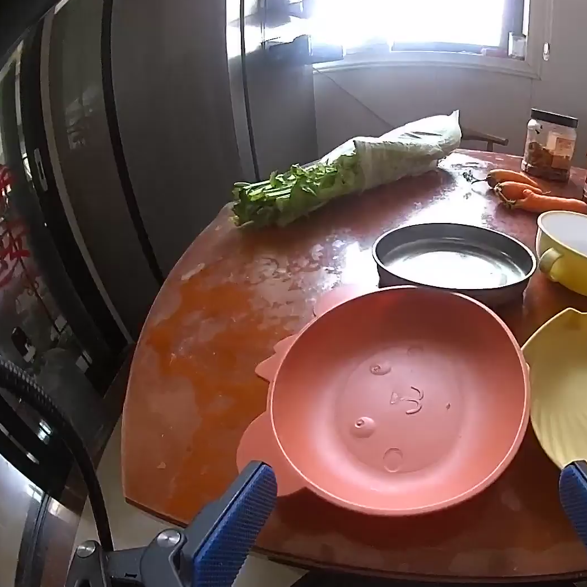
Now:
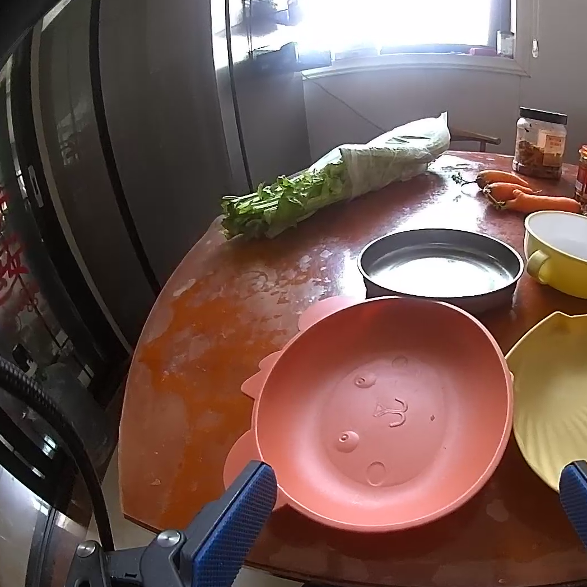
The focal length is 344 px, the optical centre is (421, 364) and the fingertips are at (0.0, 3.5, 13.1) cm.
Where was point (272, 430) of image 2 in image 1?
[287, 413]
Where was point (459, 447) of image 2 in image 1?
[476, 435]
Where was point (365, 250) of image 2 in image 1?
[379, 241]
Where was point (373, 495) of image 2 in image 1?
[390, 480]
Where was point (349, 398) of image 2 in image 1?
[365, 385]
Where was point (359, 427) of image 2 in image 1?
[375, 413]
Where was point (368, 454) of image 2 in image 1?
[384, 440]
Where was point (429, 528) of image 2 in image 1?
[447, 514]
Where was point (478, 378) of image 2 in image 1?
[494, 369]
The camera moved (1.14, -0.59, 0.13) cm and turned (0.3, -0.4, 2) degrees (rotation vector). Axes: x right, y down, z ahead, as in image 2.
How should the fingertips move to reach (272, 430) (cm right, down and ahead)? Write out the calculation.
Same point in image 1: (287, 413)
Lens distortion: too large to triangulate
Estimated depth ≈ 16.4 cm
Right of the camera ≈ -7.7 cm
Down from the camera ≈ 3.4 cm
From the fingertips = (right, down, depth) − fingertips = (-7.7, 3.4, 16.4) − (0.0, 3.5, 13.1) = (-7.7, -0.1, 3.3) cm
Would closing now pinch that exact spot? no
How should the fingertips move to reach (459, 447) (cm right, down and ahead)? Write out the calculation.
Same point in image 1: (476, 435)
Lens distortion: small
Corrected for the turn = (476, 435) rotated by (-0.3, 0.4, -2) degrees = (481, 435)
Disparity in x = 481 − 459 = 22 px
Pixels from centre = 481 − 421 = 60 px
Depth = (focal length × move right − pixels from centre × move ahead) ÷ disparity = (344 × 1.14 − 60 × 0.13) ÷ 22 = (392.16 − 7.8) ÷ 22 = 384.36 ÷ 22 = 17.5 cm
Right of the camera = (x − centre x) × depth ÷ focal length = (459 − 421) × 17.5 ÷ 344 = 1.9 cm
Down from the camera = (y − centre y) × depth ÷ focal length = (447 − 364) × 17.5 ÷ 344 = 4.2 cm
From the fingertips = (right, down, depth) − fingertips = (1.9, 4.2, 17.5) − (0.0, 3.5, 13.1) = (1.9, 0.7, 4.4) cm
Would closing now pinch that exact spot? no
